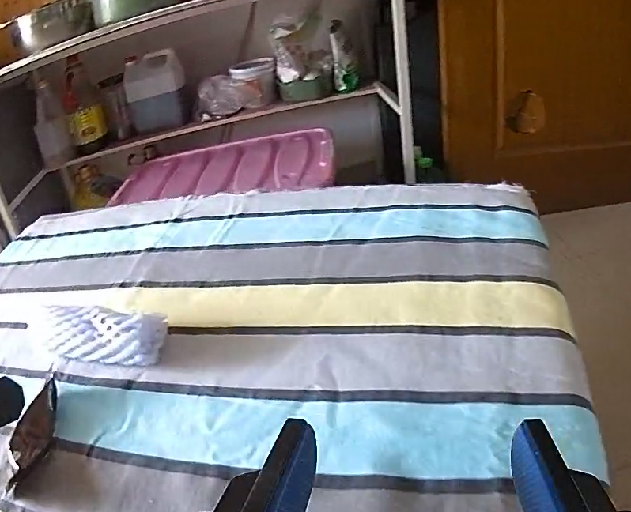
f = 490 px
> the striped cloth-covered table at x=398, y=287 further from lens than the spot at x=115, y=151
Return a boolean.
False
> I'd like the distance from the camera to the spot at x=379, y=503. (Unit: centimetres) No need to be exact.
19 cm
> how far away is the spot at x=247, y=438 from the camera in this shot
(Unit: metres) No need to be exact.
0.24 m
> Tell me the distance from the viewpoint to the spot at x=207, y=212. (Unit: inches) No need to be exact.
19 in
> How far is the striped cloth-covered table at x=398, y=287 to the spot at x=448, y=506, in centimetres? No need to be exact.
16 cm
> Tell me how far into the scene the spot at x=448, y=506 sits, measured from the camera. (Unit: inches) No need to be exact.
7 in
